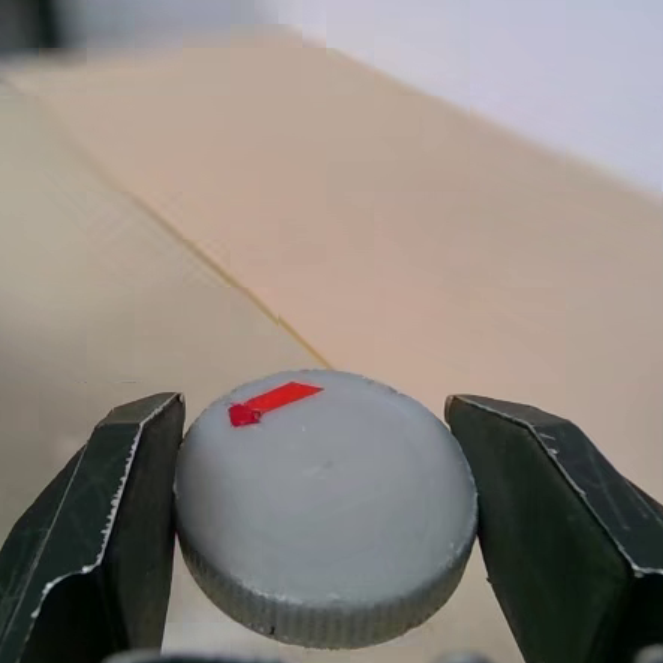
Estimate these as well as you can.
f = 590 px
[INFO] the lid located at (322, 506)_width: 4 cm
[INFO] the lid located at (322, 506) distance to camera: 8 cm
